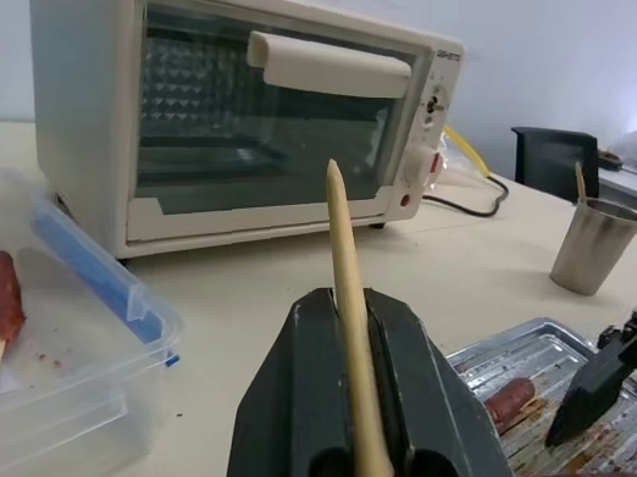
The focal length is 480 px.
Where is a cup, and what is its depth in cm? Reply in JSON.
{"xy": [604, 227], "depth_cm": 48.4}
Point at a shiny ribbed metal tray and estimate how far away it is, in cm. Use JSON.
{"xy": [636, 437], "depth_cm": 29.6}
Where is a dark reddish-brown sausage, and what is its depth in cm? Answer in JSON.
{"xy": [5, 300], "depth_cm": 26.8}
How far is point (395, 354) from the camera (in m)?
0.07
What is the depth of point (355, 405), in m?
0.07
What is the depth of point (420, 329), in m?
0.08
